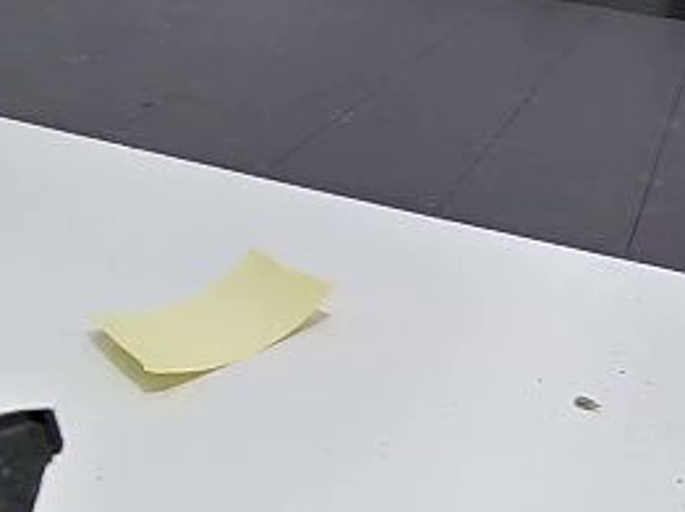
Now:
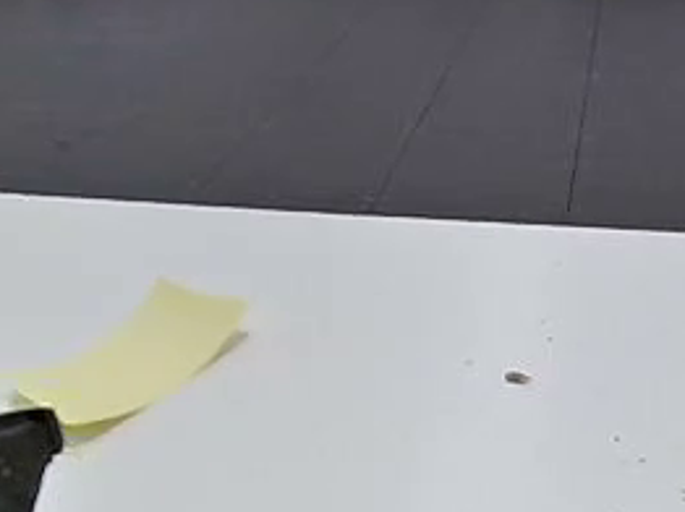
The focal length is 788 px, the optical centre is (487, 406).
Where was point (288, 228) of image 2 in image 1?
[377, 221]
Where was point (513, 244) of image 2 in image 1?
[594, 273]
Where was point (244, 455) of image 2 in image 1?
[310, 432]
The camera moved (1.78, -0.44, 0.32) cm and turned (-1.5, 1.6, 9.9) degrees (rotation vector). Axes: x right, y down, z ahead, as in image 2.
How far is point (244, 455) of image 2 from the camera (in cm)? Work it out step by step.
Match in image 1: (310, 432)
Lens distortion: small
Corrected for the turn = (310, 432) rotated by (1.5, -1.6, -9.9) degrees = (292, 444)
Disparity in x = 292 − 244 = 48 px
Pixels from centre = 292 − 487 = -195 px
Depth = (focal length × move right − pixels from centre × move ahead) / disparity = (788 × 1.78 − (-195) × 0.32) / 48 = (1402.64 − (-62.4)) / 48 = 1465.04 / 48 = 30.5 cm
